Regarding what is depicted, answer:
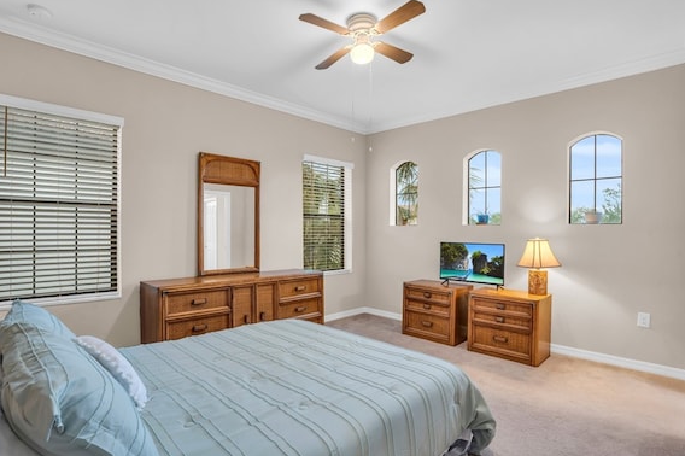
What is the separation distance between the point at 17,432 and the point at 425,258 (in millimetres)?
4655

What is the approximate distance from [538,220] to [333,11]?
300cm

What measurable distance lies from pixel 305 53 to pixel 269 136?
4.54 feet

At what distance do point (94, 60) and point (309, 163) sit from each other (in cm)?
257

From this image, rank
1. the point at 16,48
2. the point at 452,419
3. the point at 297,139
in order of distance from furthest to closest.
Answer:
the point at 297,139 > the point at 16,48 > the point at 452,419

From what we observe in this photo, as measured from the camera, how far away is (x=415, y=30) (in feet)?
9.75

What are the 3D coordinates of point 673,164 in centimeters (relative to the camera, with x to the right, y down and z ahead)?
(289, -55, 345)

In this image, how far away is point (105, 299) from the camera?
127 inches

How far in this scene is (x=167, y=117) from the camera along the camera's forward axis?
12.0 ft

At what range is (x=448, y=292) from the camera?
428cm

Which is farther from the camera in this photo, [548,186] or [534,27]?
[548,186]

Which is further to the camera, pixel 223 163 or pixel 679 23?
pixel 223 163

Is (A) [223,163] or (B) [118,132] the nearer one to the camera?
(B) [118,132]

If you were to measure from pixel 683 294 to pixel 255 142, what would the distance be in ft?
14.4

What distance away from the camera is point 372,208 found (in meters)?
5.77

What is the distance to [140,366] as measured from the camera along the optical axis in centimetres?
186

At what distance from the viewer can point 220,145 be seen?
13.4 feet

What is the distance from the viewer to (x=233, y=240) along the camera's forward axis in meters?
4.16

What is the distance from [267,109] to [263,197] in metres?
1.06

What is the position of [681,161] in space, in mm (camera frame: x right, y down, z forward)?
(2925, -576, 3409)

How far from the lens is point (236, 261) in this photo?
4.16 meters

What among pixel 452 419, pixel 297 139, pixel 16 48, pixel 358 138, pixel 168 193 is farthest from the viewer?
pixel 358 138

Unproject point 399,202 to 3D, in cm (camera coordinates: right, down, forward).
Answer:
(82, -38, 556)
